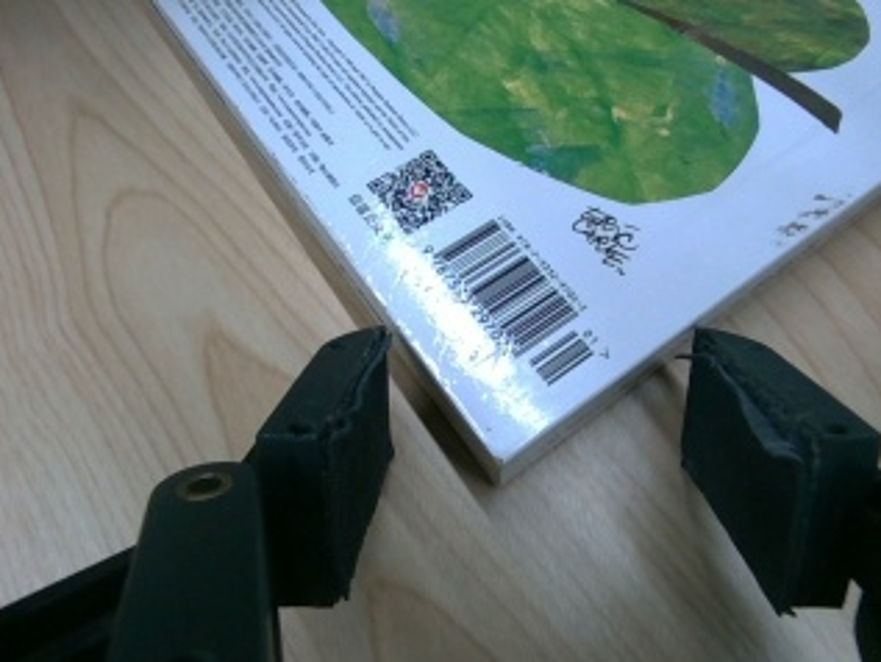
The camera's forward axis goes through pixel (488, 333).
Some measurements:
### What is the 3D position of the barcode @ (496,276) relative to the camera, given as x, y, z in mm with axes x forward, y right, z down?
(92, 1, -9)

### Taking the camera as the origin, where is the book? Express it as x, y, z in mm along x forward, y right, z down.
(99, 10, -27)

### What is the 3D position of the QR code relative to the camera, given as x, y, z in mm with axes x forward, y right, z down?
(99, -11, -23)

